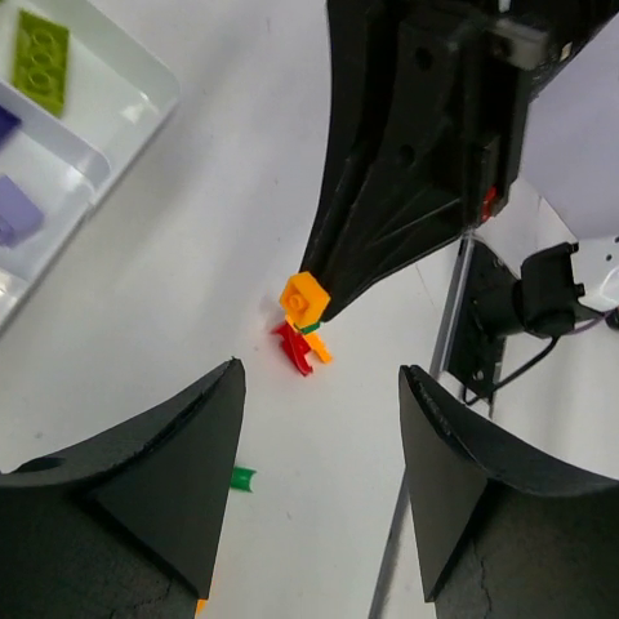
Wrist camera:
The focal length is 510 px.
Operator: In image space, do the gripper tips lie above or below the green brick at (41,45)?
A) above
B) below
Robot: B
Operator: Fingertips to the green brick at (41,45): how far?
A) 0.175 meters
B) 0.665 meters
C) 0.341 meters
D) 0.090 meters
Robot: C
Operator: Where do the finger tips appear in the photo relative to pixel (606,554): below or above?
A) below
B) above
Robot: B
